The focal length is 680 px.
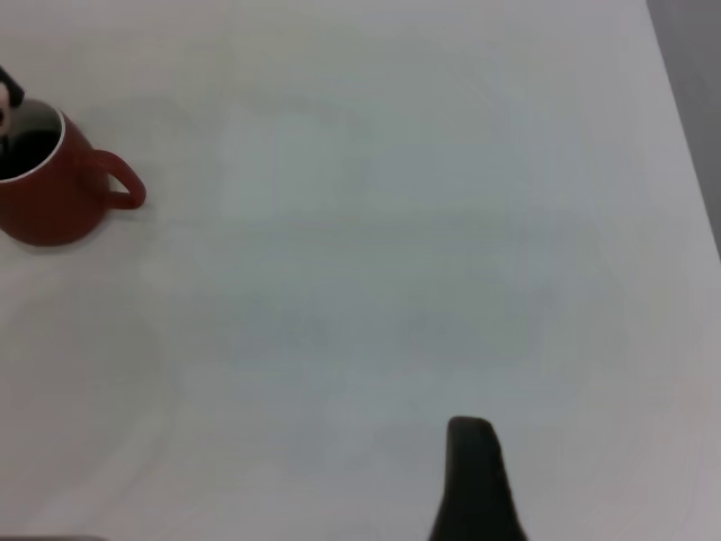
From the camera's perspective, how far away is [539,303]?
53.6cm

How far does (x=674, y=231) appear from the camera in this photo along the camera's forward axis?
56.6 cm

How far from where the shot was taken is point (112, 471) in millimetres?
476

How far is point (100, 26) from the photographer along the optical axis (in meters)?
0.69

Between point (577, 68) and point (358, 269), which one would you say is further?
point (577, 68)

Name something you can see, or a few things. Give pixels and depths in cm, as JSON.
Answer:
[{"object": "red cup", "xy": [51, 196], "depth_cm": 50.8}]

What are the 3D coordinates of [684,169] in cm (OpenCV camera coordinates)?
(28.4, -9.2, 59.6)

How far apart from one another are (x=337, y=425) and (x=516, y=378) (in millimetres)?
136

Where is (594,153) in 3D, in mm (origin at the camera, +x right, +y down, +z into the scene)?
(211, -108, 606)

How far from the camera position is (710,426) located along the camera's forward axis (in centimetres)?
48.8

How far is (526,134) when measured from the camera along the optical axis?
617 millimetres

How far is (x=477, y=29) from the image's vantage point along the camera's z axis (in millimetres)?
682

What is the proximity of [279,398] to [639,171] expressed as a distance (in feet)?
1.19

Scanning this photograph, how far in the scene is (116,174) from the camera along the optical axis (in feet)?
1.74

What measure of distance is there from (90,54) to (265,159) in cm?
21.7

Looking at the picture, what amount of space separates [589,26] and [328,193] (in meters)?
0.32

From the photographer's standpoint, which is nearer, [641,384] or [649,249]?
[641,384]

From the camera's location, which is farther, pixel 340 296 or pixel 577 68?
pixel 577 68
